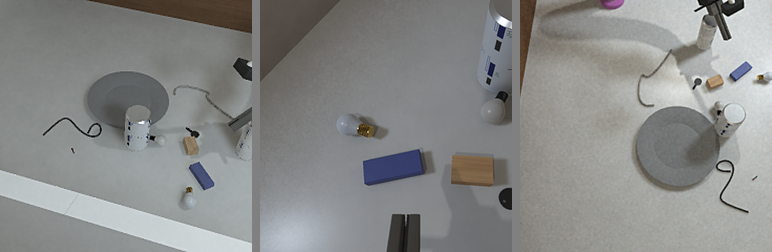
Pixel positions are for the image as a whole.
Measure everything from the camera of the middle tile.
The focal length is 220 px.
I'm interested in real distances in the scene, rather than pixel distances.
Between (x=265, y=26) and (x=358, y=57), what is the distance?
0.272 metres

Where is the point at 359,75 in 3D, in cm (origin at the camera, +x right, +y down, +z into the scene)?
(-4.0, -8.2, 37.5)

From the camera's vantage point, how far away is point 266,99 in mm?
402

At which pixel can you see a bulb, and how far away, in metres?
[353, 126], 0.308 metres

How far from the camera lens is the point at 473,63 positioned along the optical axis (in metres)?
0.328

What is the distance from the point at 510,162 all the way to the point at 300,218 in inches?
10.78

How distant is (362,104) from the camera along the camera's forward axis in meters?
0.350

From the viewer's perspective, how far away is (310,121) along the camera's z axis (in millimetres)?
361

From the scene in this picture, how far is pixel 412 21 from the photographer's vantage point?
395 millimetres

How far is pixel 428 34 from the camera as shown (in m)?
0.374

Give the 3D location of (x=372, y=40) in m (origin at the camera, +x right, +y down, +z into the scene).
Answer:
(-0.022, -0.149, 0.399)

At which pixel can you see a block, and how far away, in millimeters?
(472,171), 245 millimeters

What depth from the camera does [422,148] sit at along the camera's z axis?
296 millimetres

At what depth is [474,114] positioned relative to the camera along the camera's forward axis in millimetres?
295
